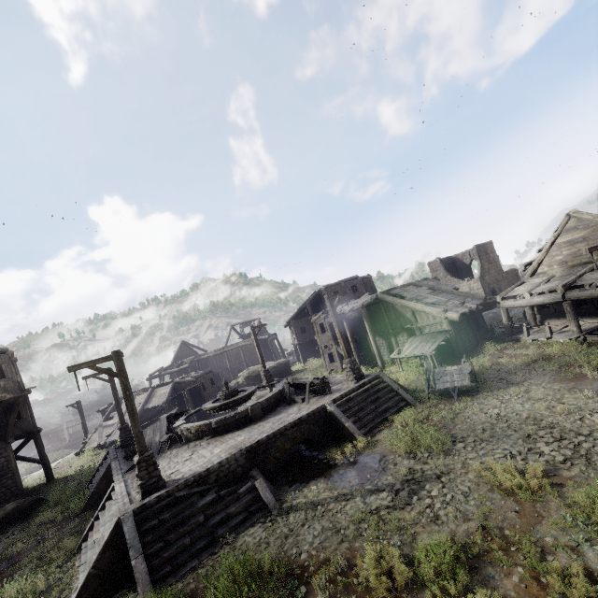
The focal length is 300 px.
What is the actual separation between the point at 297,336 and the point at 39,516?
29.0m

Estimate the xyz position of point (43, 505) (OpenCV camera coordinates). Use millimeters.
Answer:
(-13408, 10859, 15688)

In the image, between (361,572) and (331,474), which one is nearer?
(361,572)

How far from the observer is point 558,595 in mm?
4754

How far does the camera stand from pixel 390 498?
8.06 meters

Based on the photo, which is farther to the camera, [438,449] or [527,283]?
[527,283]

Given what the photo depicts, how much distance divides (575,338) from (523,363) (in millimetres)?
2830

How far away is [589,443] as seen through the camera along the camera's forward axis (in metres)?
7.80

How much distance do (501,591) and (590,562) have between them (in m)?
1.58

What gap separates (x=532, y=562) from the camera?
5.25m

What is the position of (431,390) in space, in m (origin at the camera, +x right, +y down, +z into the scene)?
(6.25, 4.30, 14.12)

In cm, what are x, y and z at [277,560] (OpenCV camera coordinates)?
(-51, 634, 726)

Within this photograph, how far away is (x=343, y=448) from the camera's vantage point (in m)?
11.7

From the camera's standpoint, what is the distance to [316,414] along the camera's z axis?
12.8m

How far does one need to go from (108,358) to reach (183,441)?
6.99 m

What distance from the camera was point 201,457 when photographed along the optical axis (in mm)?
11664

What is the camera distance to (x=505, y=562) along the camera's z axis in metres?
5.43

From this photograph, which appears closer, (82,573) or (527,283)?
(82,573)

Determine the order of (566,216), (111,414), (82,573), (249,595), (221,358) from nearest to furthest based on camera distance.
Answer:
(249,595)
(82,573)
(566,216)
(111,414)
(221,358)

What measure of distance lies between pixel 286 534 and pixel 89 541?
7.27m

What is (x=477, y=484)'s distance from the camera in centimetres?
764

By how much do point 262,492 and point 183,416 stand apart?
941 centimetres

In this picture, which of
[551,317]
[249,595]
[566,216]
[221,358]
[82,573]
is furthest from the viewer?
[221,358]
